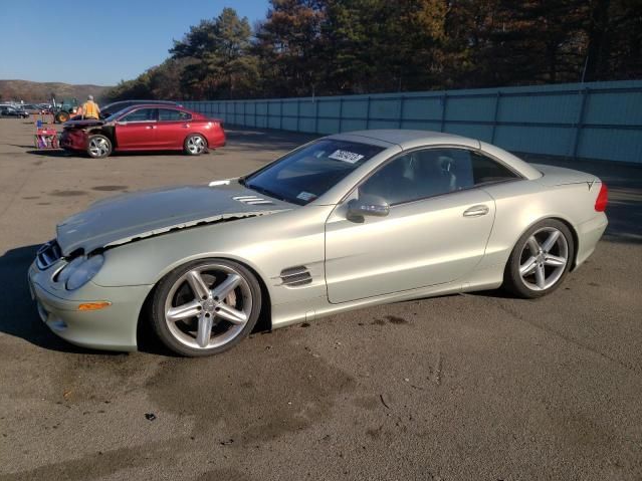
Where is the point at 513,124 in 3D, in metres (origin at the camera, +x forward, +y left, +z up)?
(17.34, -6.71, 4.06)

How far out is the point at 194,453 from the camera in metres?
2.31

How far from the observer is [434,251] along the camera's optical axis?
3690mm

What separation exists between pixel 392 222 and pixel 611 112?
45.7 feet

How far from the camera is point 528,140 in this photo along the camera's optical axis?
1682cm

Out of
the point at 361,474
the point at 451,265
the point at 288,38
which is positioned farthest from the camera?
the point at 288,38

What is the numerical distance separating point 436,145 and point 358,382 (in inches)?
78.8

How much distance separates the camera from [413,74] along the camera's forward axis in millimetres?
34456

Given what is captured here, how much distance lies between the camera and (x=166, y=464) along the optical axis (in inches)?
88.1

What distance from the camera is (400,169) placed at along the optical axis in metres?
3.73

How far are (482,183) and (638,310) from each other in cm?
163

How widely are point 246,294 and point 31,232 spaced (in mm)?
4198

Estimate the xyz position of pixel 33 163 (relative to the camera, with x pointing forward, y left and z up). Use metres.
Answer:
(13.07, 7.55, 2.03)

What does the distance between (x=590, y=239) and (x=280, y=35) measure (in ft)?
184

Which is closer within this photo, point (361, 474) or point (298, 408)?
point (361, 474)

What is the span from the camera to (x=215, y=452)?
7.59 feet

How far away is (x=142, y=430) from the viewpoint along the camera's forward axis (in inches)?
97.4

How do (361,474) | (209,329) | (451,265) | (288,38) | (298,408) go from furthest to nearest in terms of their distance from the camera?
(288,38) → (451,265) → (209,329) → (298,408) → (361,474)

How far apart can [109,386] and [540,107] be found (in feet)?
54.9

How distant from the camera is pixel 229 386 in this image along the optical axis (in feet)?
9.40

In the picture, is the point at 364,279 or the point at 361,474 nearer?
the point at 361,474

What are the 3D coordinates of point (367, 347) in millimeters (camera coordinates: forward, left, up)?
(3341, -310, -722)
